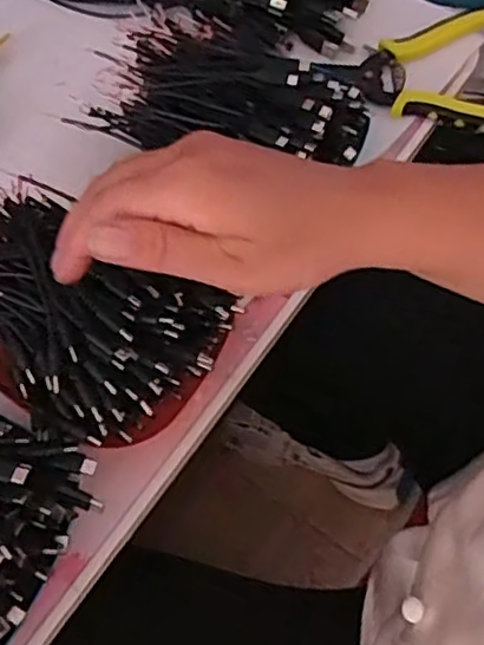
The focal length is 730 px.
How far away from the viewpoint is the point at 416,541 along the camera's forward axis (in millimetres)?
459

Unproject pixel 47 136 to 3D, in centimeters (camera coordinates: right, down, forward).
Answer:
(-14.5, -13.9, 52.6)

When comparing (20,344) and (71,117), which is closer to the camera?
(20,344)

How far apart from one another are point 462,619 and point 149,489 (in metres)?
0.182

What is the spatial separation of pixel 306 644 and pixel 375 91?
0.398 m

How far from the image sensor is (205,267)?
29.6 cm

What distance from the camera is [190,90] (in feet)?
1.511

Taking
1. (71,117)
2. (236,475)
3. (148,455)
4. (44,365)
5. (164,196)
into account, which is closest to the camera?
(164,196)

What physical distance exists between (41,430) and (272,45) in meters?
0.344

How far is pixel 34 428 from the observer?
0.394m

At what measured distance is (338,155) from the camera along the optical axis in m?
0.471

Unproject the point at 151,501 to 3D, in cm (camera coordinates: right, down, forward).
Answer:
(-5.3, 10.2, 42.5)

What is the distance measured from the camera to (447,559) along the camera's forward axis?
34.9 centimetres

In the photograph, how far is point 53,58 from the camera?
1.845ft

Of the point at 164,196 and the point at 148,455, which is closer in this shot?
the point at 164,196

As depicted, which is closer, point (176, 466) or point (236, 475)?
point (176, 466)

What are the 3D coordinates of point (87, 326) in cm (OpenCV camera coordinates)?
(-8.0, 0.2, 37.2)

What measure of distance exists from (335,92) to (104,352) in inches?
8.81

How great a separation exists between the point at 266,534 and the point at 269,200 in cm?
70.1

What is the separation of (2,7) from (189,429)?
41.1 cm

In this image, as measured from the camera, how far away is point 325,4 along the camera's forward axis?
545 millimetres

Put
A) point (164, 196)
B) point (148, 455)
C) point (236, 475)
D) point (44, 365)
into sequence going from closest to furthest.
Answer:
point (164, 196) < point (44, 365) < point (148, 455) < point (236, 475)

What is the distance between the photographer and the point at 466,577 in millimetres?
326
